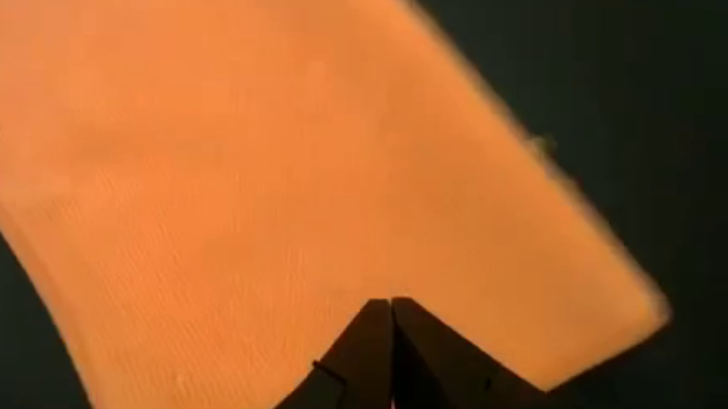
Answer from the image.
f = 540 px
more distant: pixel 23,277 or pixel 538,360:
Pixel 23,277.
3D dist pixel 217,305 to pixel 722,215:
0.157m.
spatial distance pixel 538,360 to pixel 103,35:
0.190m.
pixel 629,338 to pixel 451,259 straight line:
0.056m.
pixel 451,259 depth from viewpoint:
0.166m.
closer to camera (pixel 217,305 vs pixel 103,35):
Pixel 217,305.
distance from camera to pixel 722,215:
0.163m.
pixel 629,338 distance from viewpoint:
0.159m.
